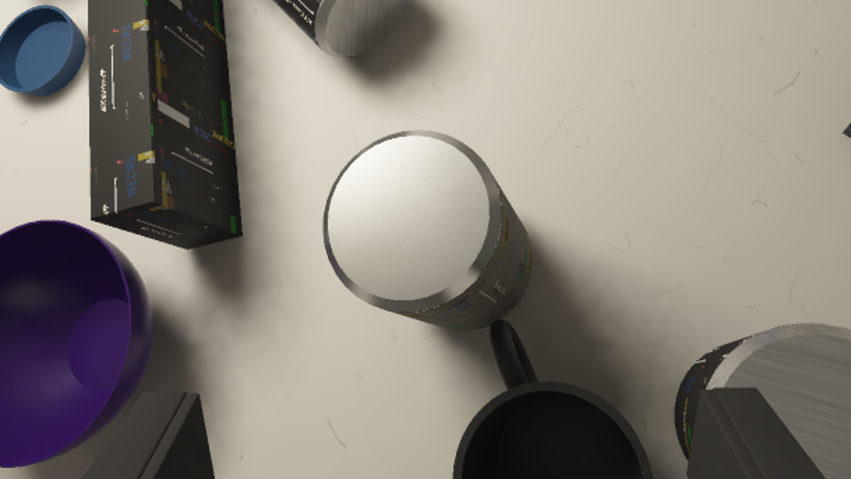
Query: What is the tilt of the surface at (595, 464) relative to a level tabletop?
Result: 0 deg
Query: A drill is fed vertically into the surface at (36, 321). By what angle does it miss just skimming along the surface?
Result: 44 deg
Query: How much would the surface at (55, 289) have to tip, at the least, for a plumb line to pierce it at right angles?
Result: 46 deg
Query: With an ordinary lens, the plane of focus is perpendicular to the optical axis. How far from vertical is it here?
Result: 70 deg
